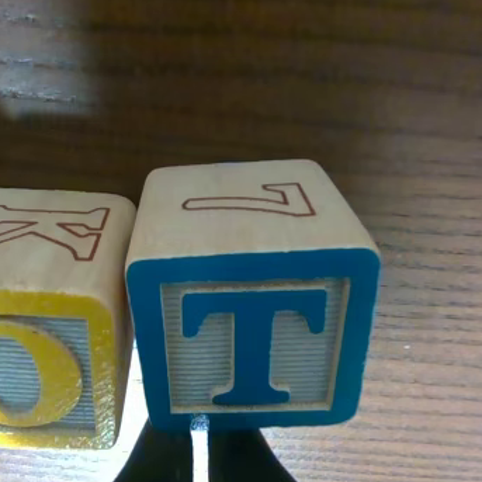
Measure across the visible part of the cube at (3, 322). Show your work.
Actual span ~ 4.1 cm
Edges: (1, 446), (6, 190)
Span in the image = sqrt((6 - 1)**2 + (446 - 190)**2) = 256 px
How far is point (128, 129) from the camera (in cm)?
7.6
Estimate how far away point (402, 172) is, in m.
0.078
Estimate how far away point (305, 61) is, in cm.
7.0
